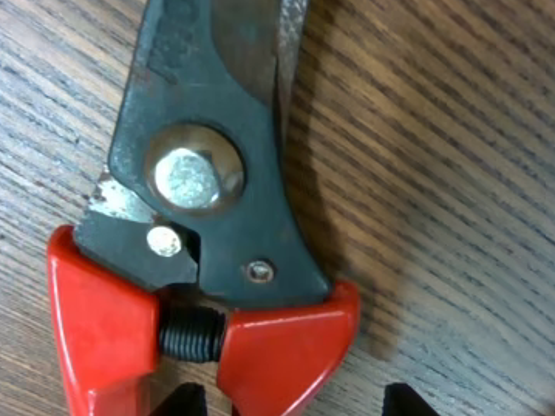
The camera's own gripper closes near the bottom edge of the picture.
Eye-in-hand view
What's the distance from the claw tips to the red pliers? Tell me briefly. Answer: Close to 1.4 in.
